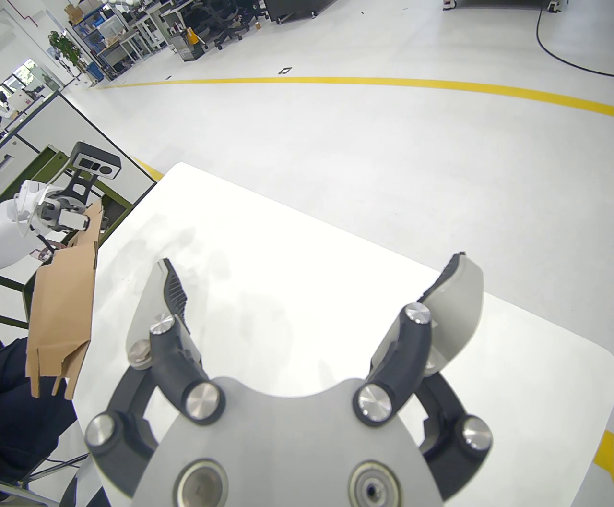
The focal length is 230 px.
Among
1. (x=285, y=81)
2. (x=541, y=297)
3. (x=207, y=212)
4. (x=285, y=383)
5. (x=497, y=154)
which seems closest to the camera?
(x=285, y=383)

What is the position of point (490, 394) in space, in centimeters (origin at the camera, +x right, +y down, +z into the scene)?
(21.8, 17.2, 23.5)

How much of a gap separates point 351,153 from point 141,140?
240.1 cm

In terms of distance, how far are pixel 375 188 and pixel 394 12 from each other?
2426 millimetres

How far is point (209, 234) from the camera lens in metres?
0.517

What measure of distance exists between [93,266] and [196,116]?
2567 mm

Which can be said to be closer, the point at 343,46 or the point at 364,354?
the point at 364,354

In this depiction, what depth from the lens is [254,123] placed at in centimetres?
188.7

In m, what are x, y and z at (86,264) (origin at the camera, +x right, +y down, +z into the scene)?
(-0.256, 0.026, 0.265)

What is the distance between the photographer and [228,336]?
38.6cm

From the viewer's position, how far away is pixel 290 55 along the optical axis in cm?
235.2

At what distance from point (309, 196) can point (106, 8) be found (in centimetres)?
630.8

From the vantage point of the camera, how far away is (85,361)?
468 mm

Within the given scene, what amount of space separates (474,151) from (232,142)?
165.6cm

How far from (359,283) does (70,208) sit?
1.471 ft

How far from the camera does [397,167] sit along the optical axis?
1.216 meters

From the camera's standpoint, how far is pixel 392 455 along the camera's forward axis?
1.83 inches

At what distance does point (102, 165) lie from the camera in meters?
0.363

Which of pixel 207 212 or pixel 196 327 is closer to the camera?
pixel 196 327

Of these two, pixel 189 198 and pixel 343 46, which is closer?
pixel 189 198

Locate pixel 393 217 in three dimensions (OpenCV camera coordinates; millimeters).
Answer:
(452, -119, 1080)

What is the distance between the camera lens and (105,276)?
58.0 cm

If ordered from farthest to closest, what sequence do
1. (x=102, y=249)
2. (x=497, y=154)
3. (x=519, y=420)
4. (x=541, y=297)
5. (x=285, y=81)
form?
(x=285, y=81), (x=497, y=154), (x=541, y=297), (x=102, y=249), (x=519, y=420)
